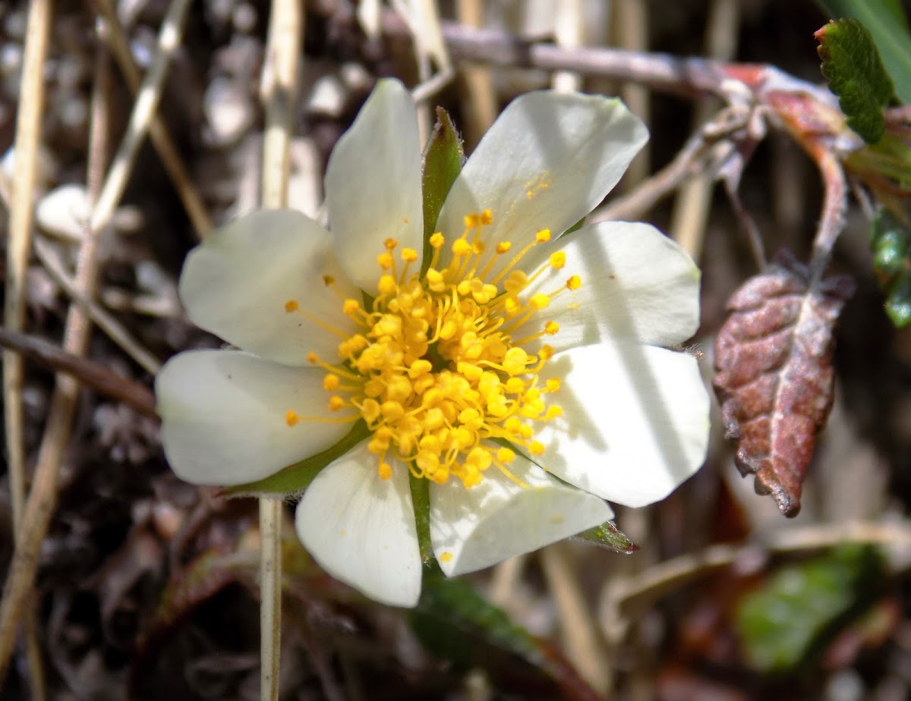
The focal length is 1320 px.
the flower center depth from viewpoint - 6.9 cm
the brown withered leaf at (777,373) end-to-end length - 1.3 cm
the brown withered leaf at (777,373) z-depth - 6.9 cm
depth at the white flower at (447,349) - 6.8 cm
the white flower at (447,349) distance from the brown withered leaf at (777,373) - 1.7 cm
